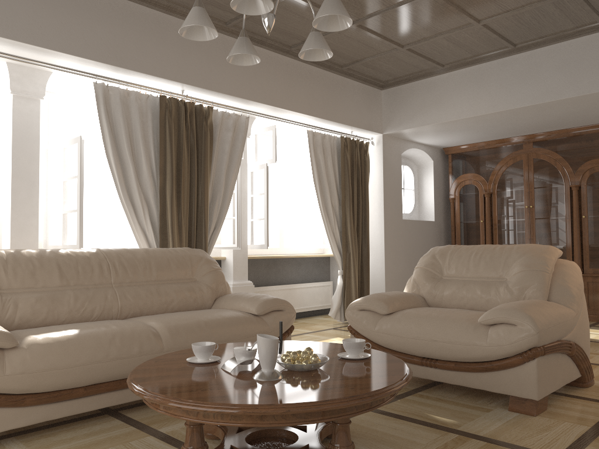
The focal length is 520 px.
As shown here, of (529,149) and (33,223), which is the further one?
(529,149)

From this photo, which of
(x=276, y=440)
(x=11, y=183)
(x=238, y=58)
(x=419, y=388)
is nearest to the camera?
(x=276, y=440)

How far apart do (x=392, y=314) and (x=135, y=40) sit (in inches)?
114

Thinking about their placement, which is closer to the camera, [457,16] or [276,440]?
[276,440]

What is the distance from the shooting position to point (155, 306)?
3402mm

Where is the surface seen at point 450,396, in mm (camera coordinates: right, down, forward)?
(896, 1017, 3073)

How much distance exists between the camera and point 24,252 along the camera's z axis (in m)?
3.08

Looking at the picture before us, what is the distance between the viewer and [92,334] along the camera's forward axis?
2635 millimetres

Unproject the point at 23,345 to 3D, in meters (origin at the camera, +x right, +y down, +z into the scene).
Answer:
(-1.28, 0.56, 2.41)

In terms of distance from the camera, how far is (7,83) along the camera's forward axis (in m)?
3.96

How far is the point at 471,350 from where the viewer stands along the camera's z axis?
9.52 ft

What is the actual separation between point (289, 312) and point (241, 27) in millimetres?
2714

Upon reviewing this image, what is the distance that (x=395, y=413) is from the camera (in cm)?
276

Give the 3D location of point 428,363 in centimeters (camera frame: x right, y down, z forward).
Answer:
(78, 84, 312)

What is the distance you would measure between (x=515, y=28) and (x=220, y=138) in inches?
116

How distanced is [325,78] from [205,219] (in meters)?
2.25

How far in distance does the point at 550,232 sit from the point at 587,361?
356 centimetres

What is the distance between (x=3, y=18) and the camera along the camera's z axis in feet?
11.3

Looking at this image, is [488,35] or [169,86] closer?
[169,86]

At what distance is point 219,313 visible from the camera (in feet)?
10.8

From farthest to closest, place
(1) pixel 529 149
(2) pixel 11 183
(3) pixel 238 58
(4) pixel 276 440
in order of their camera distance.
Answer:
1. (1) pixel 529 149
2. (2) pixel 11 183
3. (3) pixel 238 58
4. (4) pixel 276 440

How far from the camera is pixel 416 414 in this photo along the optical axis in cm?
274

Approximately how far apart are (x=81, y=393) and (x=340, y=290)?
12.6 feet
